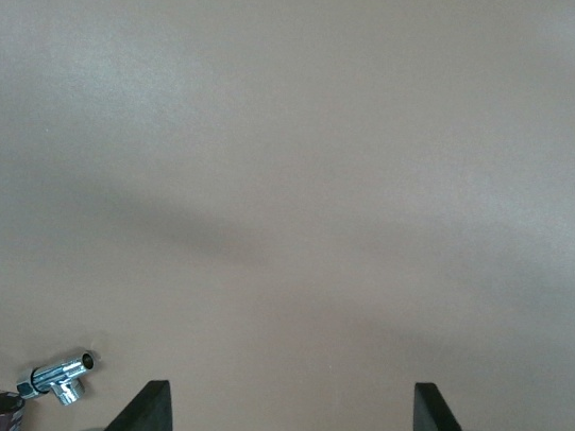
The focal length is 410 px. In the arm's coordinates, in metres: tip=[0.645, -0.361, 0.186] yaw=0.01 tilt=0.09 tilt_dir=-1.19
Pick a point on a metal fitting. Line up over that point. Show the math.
Metal fitting: pixel (57, 378)
Going straight down, the gripper lands at: (298, 284)
Offset right in the picture ≈ -0.205 m
Offset up in the picture ≈ -0.072 m
Picture right, in the arm's axes = (cos(yaw), sin(yaw)) = (cos(0.01), sin(0.01)) = (1.000, 0.010)
Picture up, in the arm's axes = (-sin(yaw), cos(yaw)) = (-0.010, 1.000)
Move = offset right × picture right + offset up × picture up = -0.205 × (1.000, 0.010) + (-0.072) × (-0.010, 1.000) = (-0.204, -0.074) m
New position = tip + move = (0.645, -0.361) + (-0.204, -0.074) = (0.441, -0.435) m
Distance to move = √((-0.204)² + (-0.074)²) = 0.217 m
Lined up before moving (within 0.02 m)? 0.217 ≥ 0.02, so no
